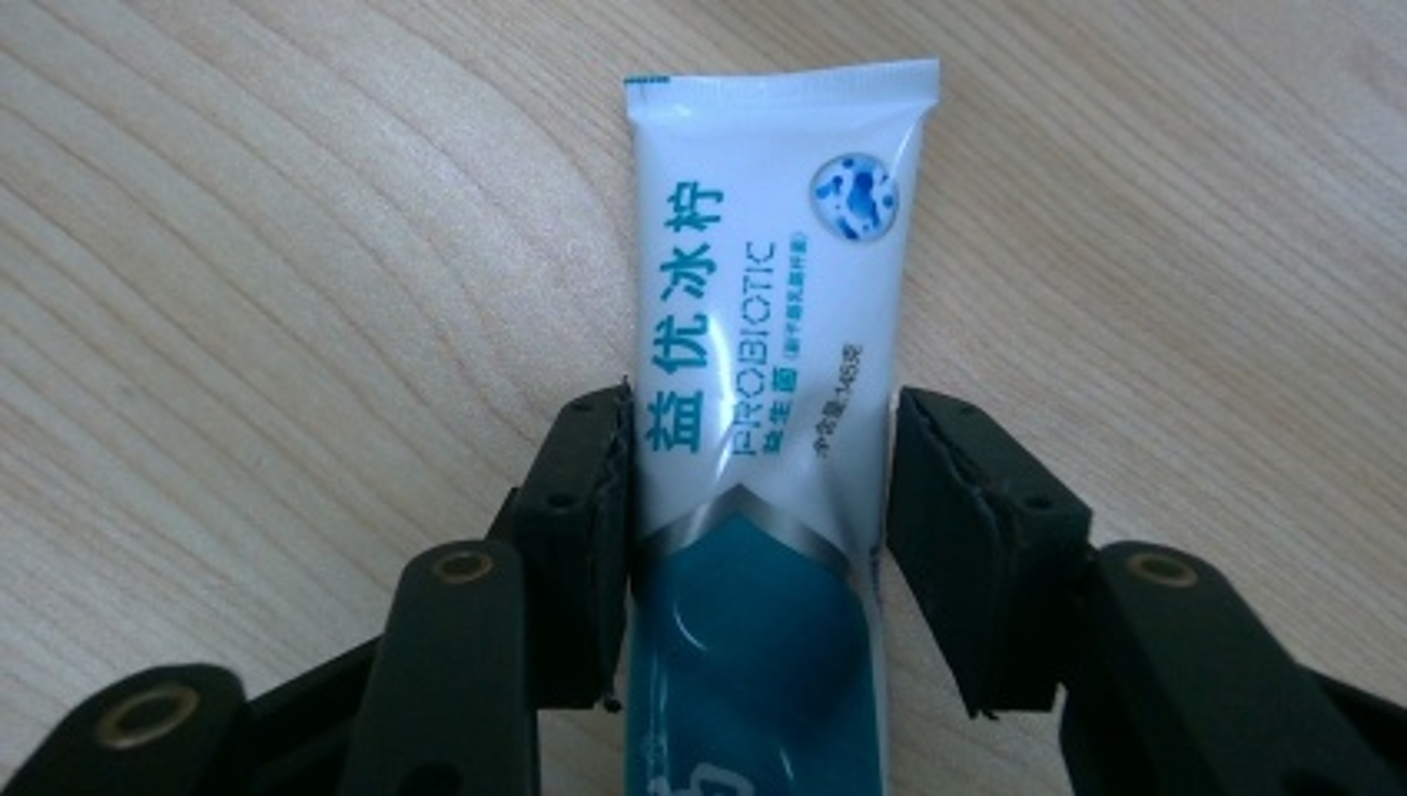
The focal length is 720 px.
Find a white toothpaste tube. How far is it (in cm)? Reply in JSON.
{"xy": [778, 154], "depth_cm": 8.4}
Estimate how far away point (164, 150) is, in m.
0.114
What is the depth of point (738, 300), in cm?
8.2
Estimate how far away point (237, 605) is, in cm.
10.7
